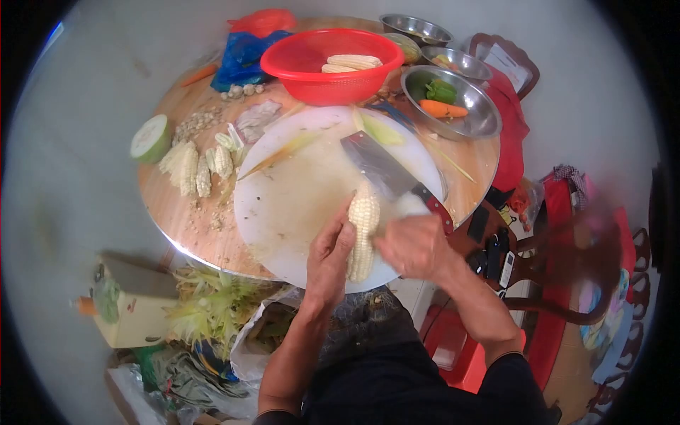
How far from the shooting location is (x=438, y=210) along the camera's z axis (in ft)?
1.207

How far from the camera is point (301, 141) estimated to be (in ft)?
1.476

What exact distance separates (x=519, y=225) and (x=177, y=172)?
181.6cm

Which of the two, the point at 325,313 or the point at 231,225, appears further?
the point at 231,225

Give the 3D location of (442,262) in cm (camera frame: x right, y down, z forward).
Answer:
(15.0, 6.2, 26.6)

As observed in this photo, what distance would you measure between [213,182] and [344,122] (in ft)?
1.090

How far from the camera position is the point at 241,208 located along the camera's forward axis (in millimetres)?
402

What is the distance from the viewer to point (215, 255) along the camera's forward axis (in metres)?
0.399

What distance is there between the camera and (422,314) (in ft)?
3.228

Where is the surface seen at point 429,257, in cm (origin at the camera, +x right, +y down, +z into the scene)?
(11.5, 4.9, 24.1)

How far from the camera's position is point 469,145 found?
1.560 feet

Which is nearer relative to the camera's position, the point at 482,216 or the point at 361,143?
the point at 361,143

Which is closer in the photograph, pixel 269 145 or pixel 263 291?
pixel 269 145

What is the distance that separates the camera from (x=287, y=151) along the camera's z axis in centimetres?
44.1

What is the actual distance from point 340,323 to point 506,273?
71.4 cm

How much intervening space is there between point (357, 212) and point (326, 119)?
11.98 inches

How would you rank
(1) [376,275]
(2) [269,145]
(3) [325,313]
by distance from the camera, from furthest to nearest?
(2) [269,145], (1) [376,275], (3) [325,313]

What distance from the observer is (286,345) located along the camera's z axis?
0.291m

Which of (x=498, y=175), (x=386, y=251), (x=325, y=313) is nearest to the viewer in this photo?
(x=386, y=251)

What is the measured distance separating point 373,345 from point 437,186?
35.7cm

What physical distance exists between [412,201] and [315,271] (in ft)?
0.747

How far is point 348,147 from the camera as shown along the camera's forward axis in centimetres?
44.4

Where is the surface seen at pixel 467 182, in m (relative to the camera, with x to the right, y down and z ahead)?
(0.319, -0.082, 0.442)
